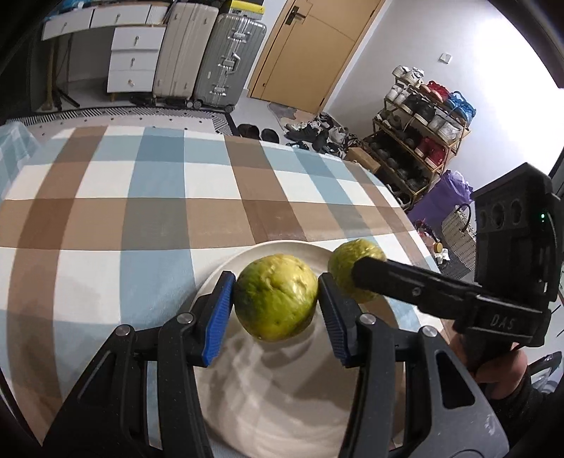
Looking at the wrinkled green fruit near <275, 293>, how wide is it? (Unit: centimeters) approximately 4.2 centimeters
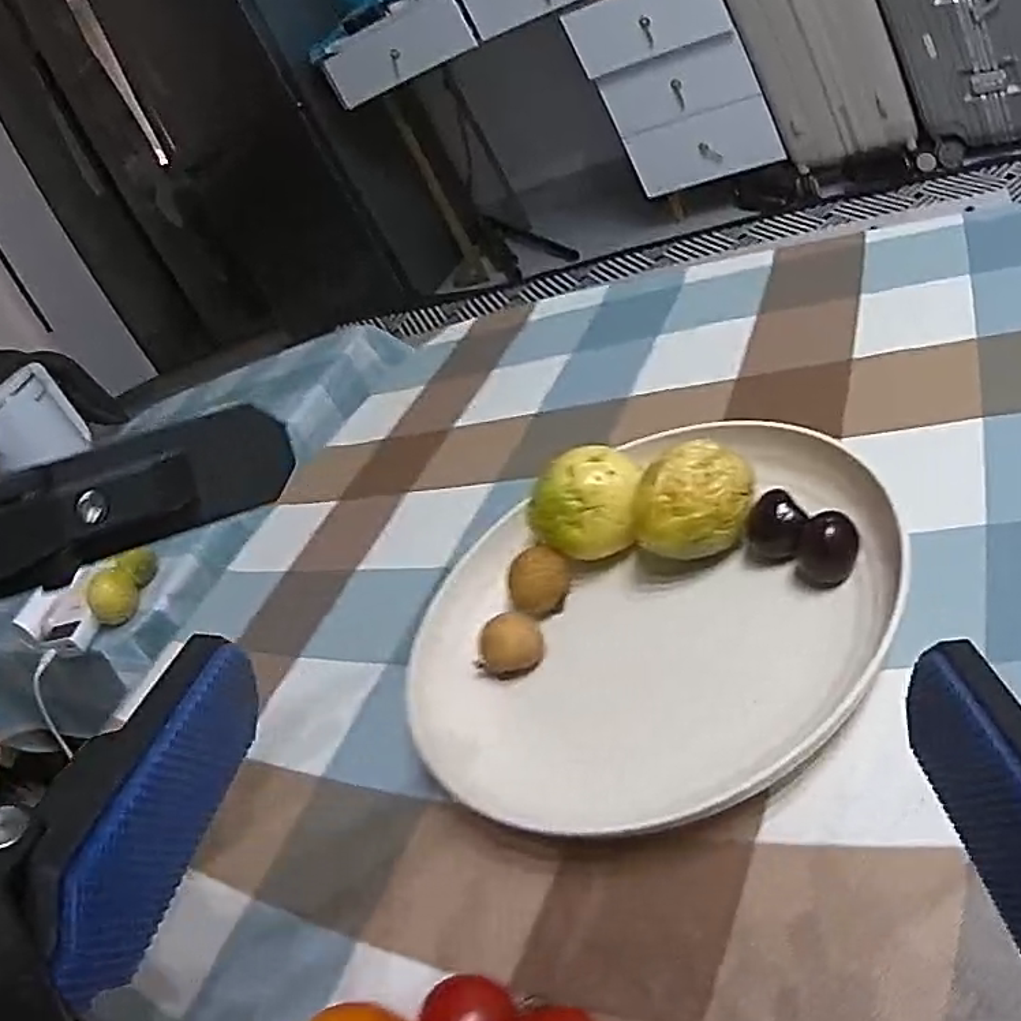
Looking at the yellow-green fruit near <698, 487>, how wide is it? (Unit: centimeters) approximately 4.5 centimeters
